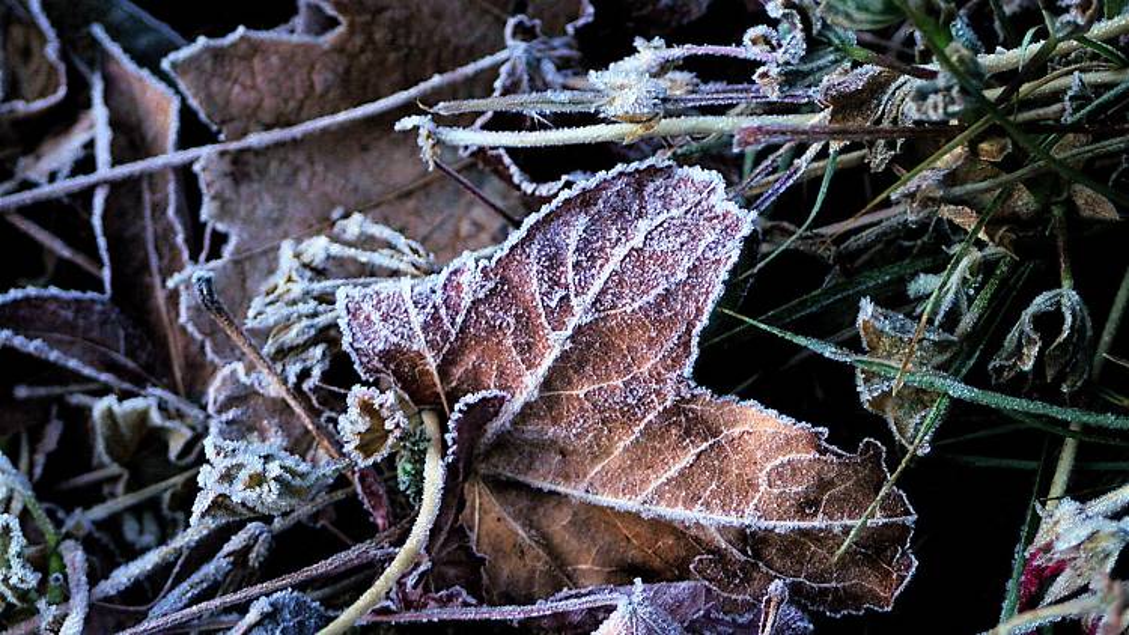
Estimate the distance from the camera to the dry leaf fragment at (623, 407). 19.8 cm
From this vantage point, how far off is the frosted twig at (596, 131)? 19.7 cm
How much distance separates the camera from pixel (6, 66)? 26.1 cm
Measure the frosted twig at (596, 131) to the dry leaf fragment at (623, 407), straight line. 3.4 cm
